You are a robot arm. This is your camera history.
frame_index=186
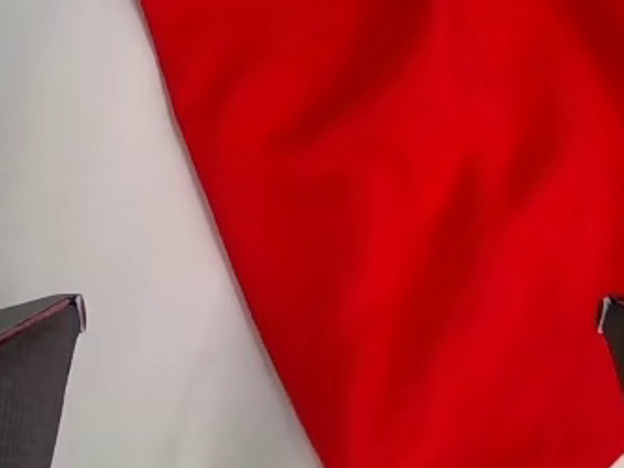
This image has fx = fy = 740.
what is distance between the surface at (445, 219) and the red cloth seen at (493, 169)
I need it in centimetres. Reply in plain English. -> The surface at (445, 219) and the red cloth seen at (493, 169) are 2.4cm apart.
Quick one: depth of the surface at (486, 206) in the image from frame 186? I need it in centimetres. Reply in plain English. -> The surface at (486, 206) in the image from frame 186 has a depth from the camera of 18.3cm.
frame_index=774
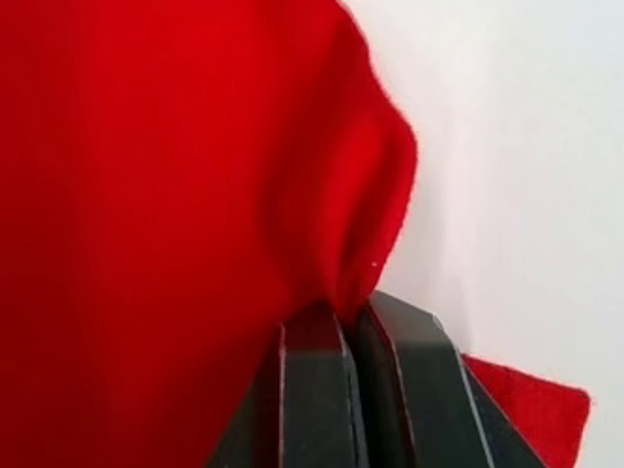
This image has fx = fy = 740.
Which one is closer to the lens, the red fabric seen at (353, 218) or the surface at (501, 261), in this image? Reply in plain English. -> Measured from the camera, the closer of the red fabric seen at (353, 218) and the surface at (501, 261) is the red fabric seen at (353, 218).
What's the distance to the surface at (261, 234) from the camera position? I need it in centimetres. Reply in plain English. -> The surface at (261, 234) lies at roughly 10.0cm from the camera.
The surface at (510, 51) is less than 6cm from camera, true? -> No.
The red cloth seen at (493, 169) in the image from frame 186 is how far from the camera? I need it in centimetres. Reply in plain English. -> The distance from the camera to the red cloth seen at (493, 169) in the image from frame 186 is 18.9cm.
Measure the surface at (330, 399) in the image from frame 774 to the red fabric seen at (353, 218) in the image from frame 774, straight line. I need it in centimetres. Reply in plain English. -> The surface at (330, 399) in the image from frame 774 and the red fabric seen at (353, 218) in the image from frame 774 are 3.7cm apart.
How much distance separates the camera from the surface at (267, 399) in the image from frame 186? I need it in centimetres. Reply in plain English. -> Measured from the camera, the surface at (267, 399) in the image from frame 186 is 14.7cm away.
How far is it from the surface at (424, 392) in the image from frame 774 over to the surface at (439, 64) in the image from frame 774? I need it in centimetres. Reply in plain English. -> The actual distance between the surface at (424, 392) in the image from frame 774 and the surface at (439, 64) in the image from frame 774 is close to 7.8cm.
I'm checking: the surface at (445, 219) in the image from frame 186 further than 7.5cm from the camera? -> Yes.
